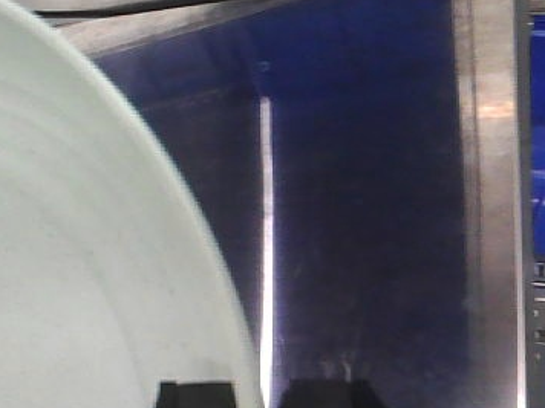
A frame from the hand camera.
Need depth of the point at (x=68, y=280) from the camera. 148 mm
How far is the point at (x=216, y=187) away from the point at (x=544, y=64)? 776 mm
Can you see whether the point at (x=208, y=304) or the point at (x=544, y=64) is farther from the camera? the point at (x=544, y=64)
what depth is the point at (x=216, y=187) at 482 mm
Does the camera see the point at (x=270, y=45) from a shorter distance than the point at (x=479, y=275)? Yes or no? no
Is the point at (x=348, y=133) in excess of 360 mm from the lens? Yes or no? yes
